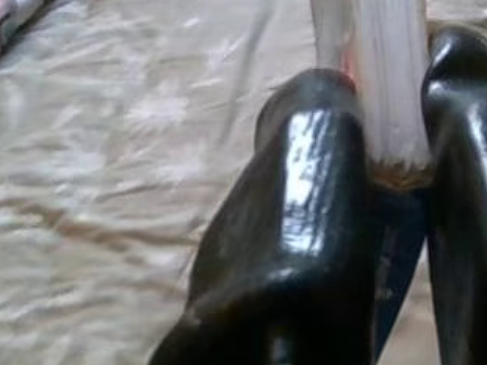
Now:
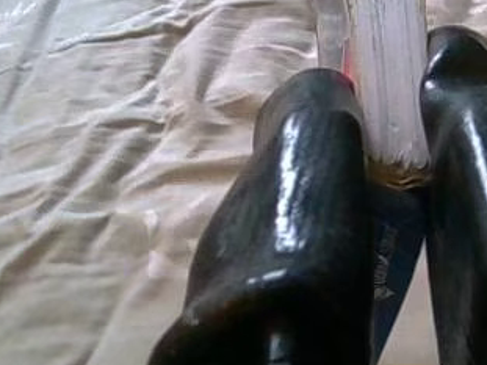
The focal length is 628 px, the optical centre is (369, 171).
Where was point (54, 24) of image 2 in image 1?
[259, 63]
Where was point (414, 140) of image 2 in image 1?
moved
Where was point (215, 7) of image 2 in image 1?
hidden
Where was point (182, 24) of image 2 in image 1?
hidden
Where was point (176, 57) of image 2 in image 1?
hidden
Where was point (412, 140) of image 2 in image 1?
moved
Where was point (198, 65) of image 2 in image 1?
hidden
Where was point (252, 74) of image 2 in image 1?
hidden
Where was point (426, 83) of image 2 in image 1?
moved
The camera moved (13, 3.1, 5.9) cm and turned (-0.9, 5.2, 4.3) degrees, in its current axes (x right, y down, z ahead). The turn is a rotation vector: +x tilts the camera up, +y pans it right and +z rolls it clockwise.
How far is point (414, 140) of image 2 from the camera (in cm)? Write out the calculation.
In image 1: it moved, so can't triangulate
Depth: about 8.3 cm
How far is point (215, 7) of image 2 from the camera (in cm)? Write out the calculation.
In image 1: hidden, so can't triangulate
Depth: about 62.8 cm
